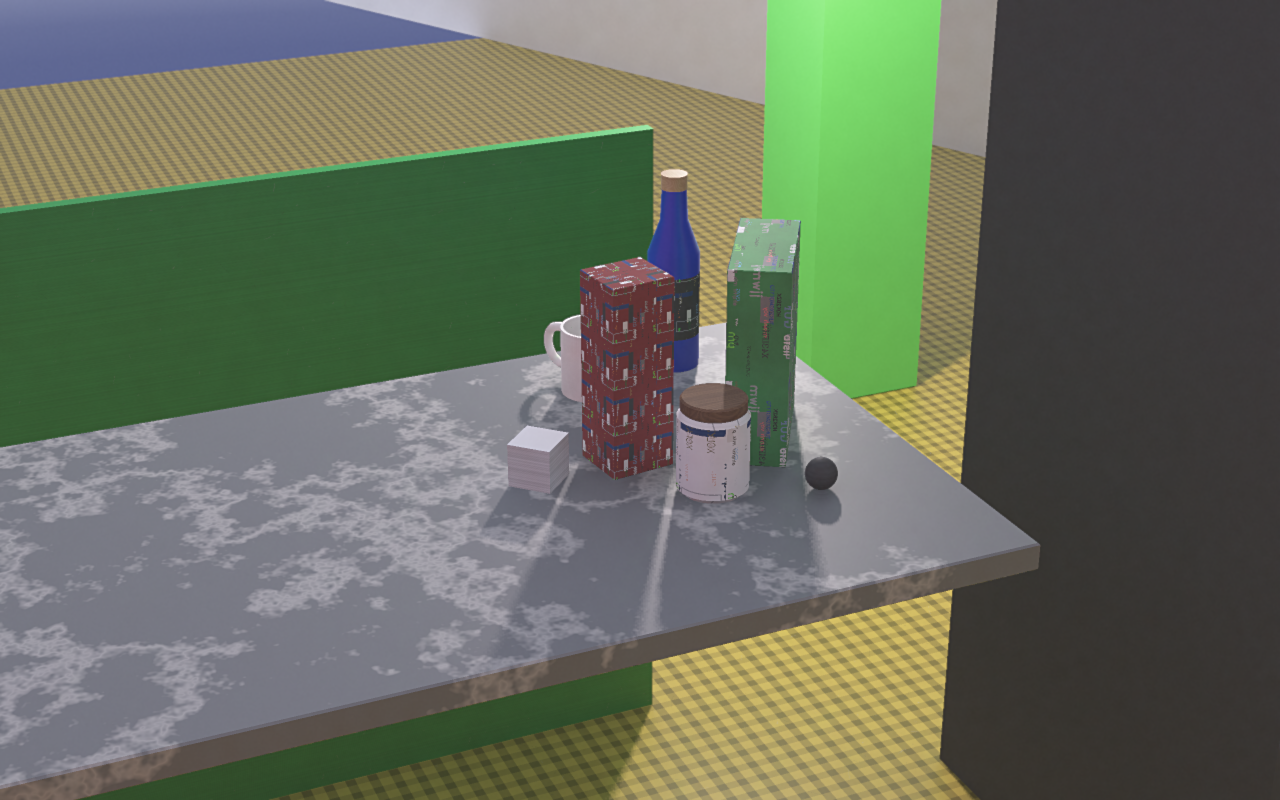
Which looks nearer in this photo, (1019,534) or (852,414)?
(1019,534)

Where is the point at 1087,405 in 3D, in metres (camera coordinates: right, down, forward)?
(0.541, 0.007, 2.349)

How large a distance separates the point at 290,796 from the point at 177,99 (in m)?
3.700

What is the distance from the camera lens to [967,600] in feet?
8.833

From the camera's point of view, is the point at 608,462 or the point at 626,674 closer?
the point at 608,462

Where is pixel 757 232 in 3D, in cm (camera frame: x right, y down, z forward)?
(12.3, -17.6, 204.0)

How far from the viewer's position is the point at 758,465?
2.026 metres

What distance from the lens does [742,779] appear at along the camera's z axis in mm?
2799

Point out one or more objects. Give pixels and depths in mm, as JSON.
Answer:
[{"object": "box", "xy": [627, 366], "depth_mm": 1953}, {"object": "ball", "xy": [821, 473], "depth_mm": 1957}]

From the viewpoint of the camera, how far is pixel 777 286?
1941mm

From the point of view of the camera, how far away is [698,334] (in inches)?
88.62

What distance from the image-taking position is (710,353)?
2.297 metres

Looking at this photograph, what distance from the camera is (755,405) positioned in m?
1.998

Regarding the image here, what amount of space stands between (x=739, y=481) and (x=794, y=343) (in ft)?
0.679

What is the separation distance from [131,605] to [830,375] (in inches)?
92.29

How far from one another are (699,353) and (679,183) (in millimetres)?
229

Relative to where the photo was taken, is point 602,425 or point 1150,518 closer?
point 602,425

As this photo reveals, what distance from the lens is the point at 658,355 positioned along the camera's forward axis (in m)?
1.968
